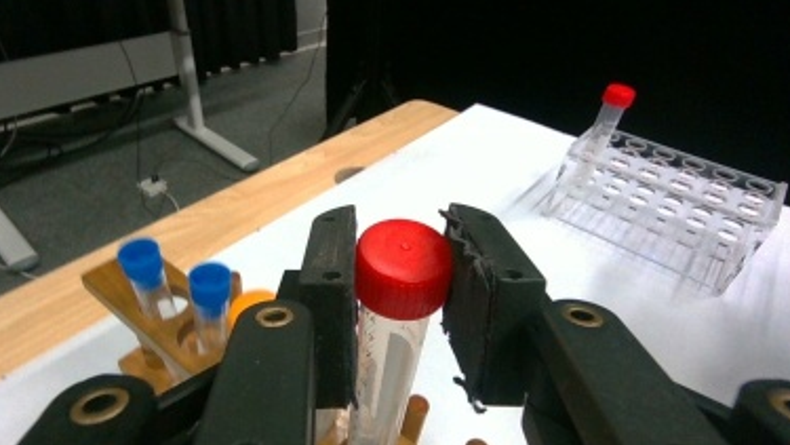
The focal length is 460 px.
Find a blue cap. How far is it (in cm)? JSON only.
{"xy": [211, 275], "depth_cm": 18.1}
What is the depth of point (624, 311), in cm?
34.7
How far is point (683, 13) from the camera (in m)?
0.851
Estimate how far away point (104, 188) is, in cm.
150.8
